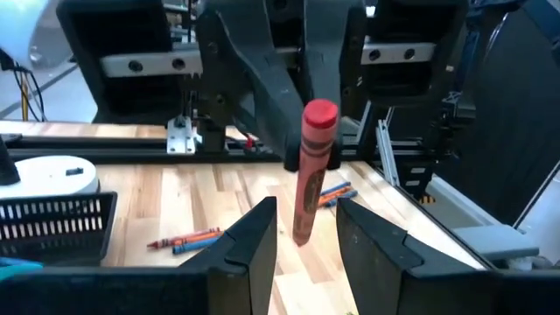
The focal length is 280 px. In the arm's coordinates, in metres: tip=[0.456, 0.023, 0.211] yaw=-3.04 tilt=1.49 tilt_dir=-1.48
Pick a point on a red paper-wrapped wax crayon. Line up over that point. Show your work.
Red paper-wrapped wax crayon: pixel (312, 171)
Going straight down, the gripper lands: below the picture
Offset right in the picture: about -0.005 m
Offset up in the picture: about -0.015 m, after correcting for the viewing angle (in raw pixels, the point is above the landing spot)
Picture right, in the arm's axes = (cos(yaw), sin(yaw)) = (cos(-3.04), sin(-3.04)) = (-0.995, -0.101)
Picture up, in the arm's axes = (-sin(yaw), cos(yaw)) = (0.101, -0.995)
Move = offset right * picture right + offset up * picture up = -0.005 * (-0.995, -0.101) + (-0.015) * (0.101, -0.995) = (0.003, 0.015) m
Target = tip + move = (0.456, 0.023) + (0.003, 0.015) = (0.459, 0.038) m
Length of the move = sqrt(0.003^2 + 0.015^2) = 0.015 m
Lined up already (within 0.02 m)? 0.015 < 0.02, so yes
